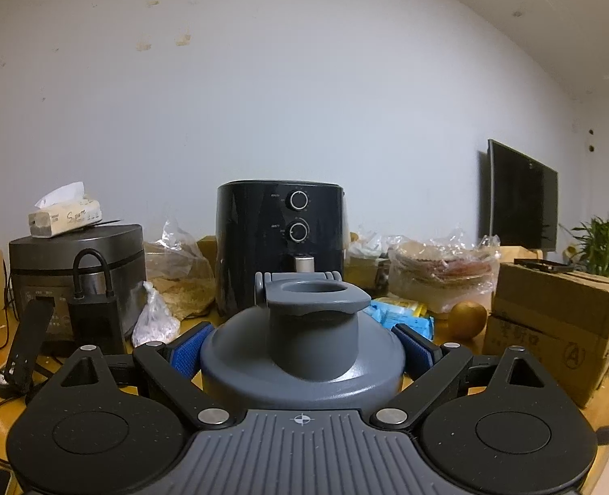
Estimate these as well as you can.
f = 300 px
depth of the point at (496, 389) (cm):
6.1
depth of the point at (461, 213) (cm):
129.0
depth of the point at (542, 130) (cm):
156.5
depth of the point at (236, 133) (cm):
90.0
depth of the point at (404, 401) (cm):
6.7
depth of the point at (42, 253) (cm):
31.3
